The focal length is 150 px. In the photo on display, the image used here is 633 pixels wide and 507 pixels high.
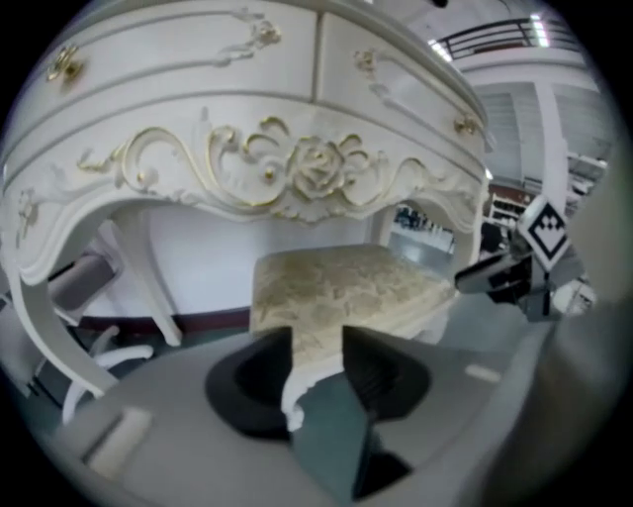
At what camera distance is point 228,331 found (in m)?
0.555

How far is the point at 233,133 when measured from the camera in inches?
2.52

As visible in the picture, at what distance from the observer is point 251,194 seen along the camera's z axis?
0.265ft

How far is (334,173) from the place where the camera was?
3.71 inches

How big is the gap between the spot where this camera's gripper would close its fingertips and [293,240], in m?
0.458

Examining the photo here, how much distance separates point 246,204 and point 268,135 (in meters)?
0.044

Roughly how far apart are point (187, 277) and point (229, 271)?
16.5 centimetres

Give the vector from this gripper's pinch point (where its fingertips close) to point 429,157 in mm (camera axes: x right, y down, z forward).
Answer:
(115, -159, 11)

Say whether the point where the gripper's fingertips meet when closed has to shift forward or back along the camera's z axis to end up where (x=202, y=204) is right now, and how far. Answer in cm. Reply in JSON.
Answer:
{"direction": "back", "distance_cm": 3.7}

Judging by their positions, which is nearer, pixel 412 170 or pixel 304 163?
pixel 304 163

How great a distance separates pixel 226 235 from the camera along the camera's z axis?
1.467 feet

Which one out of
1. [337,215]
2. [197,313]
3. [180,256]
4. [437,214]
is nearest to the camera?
[337,215]

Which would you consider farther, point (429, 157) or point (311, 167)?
point (429, 157)

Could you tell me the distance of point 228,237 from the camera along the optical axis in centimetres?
45.3

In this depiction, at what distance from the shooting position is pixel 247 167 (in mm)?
74

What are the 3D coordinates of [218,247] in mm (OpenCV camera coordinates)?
(-333, -27, 450)

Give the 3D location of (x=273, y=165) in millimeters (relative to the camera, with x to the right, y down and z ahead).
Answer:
(-26, -53, 79)

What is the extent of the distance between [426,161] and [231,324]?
77.5cm

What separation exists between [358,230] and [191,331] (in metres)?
0.873

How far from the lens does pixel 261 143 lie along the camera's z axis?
0.236 ft

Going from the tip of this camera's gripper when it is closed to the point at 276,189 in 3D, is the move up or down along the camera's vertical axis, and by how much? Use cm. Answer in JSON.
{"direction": "up", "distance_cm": 9.3}

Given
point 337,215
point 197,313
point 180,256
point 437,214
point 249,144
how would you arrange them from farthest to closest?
point 197,313
point 180,256
point 437,214
point 337,215
point 249,144

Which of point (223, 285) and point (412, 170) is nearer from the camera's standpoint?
point (412, 170)

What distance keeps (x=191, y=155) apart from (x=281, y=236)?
18.43 inches

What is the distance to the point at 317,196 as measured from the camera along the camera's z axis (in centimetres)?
9.6

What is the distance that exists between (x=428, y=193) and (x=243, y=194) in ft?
0.607

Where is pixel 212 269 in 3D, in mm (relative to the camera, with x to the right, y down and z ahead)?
(-373, 52, 467)
